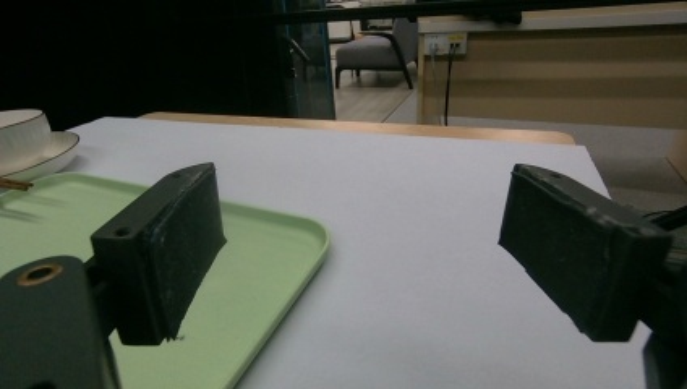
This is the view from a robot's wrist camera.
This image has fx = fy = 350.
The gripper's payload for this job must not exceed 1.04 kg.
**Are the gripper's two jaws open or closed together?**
Open, with a wide gap

**I'd like the distance from the camera to the tabletop at (405, 211). Use a full sentence.**
Seen from the camera, the tabletop at (405, 211) lies at a depth of 31.2 cm.

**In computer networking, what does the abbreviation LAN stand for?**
LAN stands for local area network.

**How far does the spot at pixel (125, 299) lie from the point of view of this shot? Use a full sentence.**
Relative to the camera, the spot at pixel (125, 299) sits at a depth of 7.0 cm.

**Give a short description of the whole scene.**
Two dark gripper jaws are held apart over a white table, with a light green tray on the left and white dishware with a dark rim at the far left edge. Beyond the table there is a grey chair, a wooden desk or panel with a power outlet, and a dark area at the upper left.

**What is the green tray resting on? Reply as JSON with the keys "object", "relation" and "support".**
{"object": "green tray", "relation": "on", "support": "white tabletop"}

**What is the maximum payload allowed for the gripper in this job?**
The maximum payload allowed is 1.04 kg.

**Measure the straight-line distance from the tabletop at (405, 211) to the spot at pixel (117, 200). Use a full sentence.**
From the tabletop at (405, 211) to the spot at pixel (117, 200) it is 29.8 cm.

